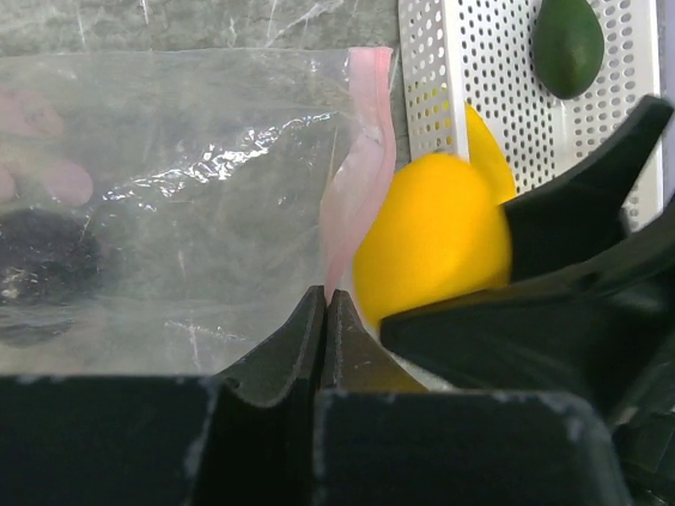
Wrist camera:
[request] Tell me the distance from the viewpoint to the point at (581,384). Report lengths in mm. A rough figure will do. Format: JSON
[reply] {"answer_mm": 149}
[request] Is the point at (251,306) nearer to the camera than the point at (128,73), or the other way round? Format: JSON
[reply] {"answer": "point at (128,73)"}
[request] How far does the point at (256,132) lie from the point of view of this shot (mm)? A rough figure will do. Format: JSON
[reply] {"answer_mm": 321}
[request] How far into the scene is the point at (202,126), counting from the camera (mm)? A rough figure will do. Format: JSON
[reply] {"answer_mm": 304}
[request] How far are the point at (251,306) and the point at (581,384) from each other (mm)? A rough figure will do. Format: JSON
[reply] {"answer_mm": 228}
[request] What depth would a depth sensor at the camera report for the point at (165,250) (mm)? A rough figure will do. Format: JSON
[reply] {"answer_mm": 299}
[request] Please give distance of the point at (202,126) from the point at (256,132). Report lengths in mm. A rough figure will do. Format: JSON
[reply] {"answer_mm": 36}
